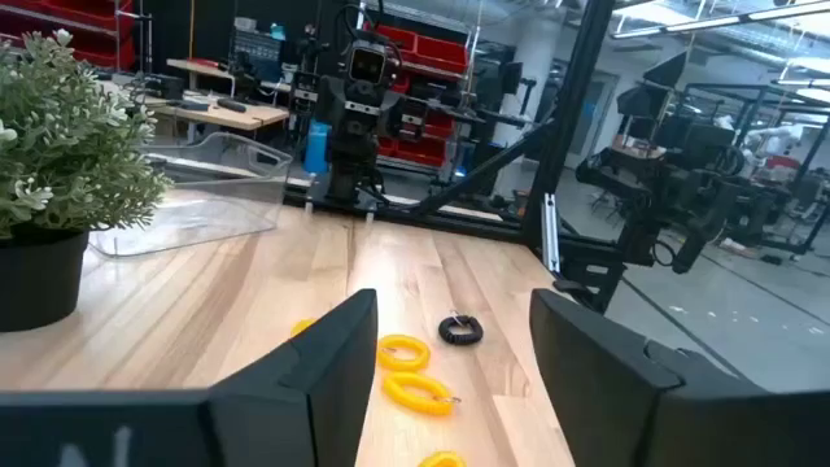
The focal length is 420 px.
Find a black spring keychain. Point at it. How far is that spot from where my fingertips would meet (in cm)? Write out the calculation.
Where the fingertips would meet: pixel (457, 310), depth ≈ 11.0 cm
Black spring keychain: pixel (459, 319), depth ≈ 48.0 cm
Ahead = object depth - fingertip depth = 48.0 - 11.0 = 37.0 cm
Right of the fingertips ≈ 3.7 cm
Down from the fingertips ≈ 7.5 cm
Straight-line distance = √(ahead² + right² + down²) = √(37.0² + 3.7² + 7.5²) = 37.9 cm
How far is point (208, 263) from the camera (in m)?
0.487
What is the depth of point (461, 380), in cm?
39.1
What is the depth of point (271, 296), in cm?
45.5
